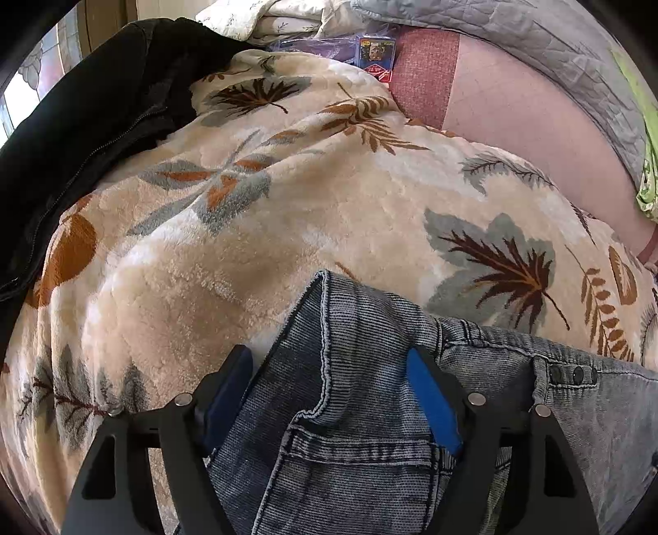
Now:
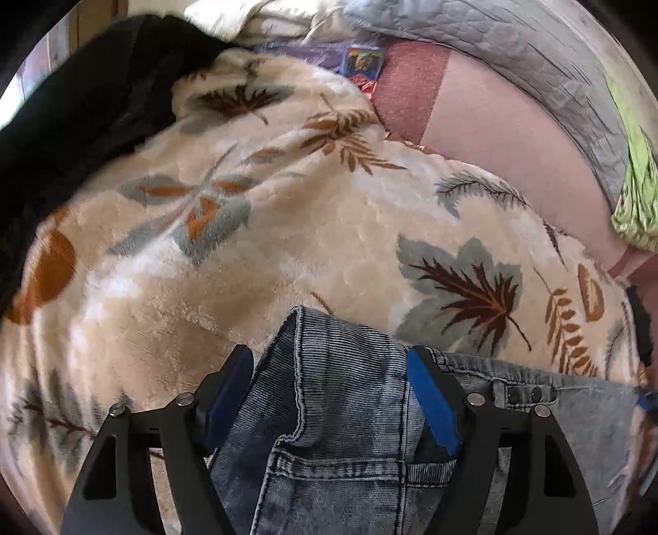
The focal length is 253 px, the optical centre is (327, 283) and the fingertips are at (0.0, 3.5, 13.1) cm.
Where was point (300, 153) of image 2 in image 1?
[321, 135]
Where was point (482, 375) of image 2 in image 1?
[522, 350]
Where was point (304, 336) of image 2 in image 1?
[331, 300]
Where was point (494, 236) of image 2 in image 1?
[523, 213]
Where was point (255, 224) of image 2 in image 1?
[276, 196]
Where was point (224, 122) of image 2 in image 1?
[244, 114]
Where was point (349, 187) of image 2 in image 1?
[371, 165]
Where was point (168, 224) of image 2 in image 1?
[189, 203]
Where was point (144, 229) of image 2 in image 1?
[165, 210]
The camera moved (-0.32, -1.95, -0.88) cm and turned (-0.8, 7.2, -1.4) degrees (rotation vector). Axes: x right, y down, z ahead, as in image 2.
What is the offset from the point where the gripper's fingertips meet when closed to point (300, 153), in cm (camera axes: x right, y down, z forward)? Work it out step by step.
Match in image 1: (321, 135)
Lens distortion: too large to triangulate
Depth ≈ 20.3 cm
Right of the camera ≈ -2.4 cm
Down from the camera ≈ -11.5 cm
Offset = (right, down, depth) - fingertips = (-2.4, -11.5, 20.3) - (0.0, 3.5, 13.1) = (-2.4, -15.0, 7.2) cm
If I closed now, would that point be between the fingertips? no
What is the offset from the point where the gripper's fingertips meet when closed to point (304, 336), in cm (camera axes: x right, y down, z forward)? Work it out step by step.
Match in image 1: (331, 300)
Lens distortion: small
Corrected for the turn = (331, 300) rotated by (0.8, -7.2, 1.4) degrees = (299, 296)
Disparity in y = 296 - 336 = -40 px
Pixels from centre = 296 - 283 = 13 px
Depth = (focal length * move down - pixels from centre * move ahead) / disparity = (253 * (-1.95) - 13 * (-0.88)) / (-40) = (-493.35 - (-11.44)) / (-40) = -481.91 / (-40) = 12.0 cm
Right of the camera = (x - centre x) * depth / focal length = (304 - 327) * 12.0 / 253 = -1.1 cm
Down from the camera = (y - centre y) * depth / focal length = (336 - 283) * 12.0 / 253 = 2.5 cm
Offset = (right, down, depth) - fingertips = (-1.1, 2.5, 12.0) - (0.0, 3.5, 13.1) = (-1.1, -1.0, -1.1) cm
If I closed now, would that point be between the fingertips? maybe
